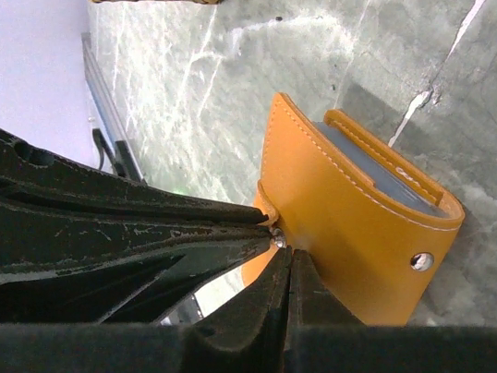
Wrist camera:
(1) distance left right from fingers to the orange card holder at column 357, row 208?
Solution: 0.8in to the right
